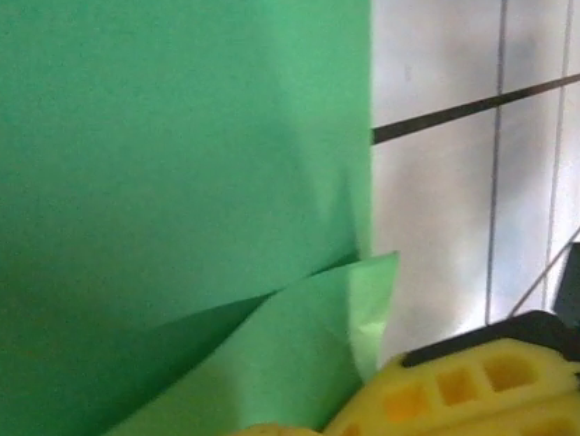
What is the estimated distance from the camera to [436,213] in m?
0.173

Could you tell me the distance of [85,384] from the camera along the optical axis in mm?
76

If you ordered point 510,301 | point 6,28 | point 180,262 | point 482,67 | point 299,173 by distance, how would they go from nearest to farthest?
point 6,28 < point 180,262 < point 299,173 < point 482,67 < point 510,301

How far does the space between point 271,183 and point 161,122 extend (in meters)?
0.028

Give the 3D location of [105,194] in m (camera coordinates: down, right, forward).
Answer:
(-0.003, -0.026, 0.076)

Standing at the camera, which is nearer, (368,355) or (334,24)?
(334,24)

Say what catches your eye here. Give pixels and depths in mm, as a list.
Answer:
- paper [99, 126]: 74 mm

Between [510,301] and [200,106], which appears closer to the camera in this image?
[200,106]

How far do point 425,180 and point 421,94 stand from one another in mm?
25

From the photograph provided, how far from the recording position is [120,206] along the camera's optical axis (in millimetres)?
78

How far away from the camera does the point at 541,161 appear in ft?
0.880

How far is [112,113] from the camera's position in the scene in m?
0.076

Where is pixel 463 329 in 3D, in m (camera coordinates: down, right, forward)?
(0.042, 0.065, 0.207)

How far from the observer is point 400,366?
0.438ft

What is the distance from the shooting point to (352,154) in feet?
0.417

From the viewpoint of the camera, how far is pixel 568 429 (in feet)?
0.347

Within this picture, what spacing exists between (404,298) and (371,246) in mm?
30

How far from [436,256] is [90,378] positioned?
12.6 cm
